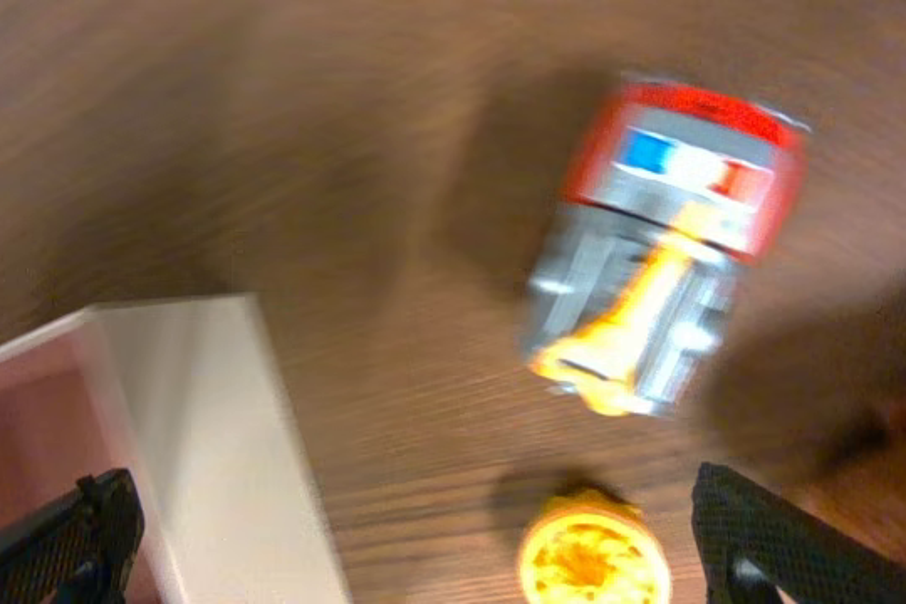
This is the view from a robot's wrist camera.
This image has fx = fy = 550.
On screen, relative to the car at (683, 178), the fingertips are lower.
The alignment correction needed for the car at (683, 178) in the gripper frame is 72 millimetres to the right and 42 millimetres up.
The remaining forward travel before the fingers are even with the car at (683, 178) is 68 millimetres.
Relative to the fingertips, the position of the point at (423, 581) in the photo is lower.
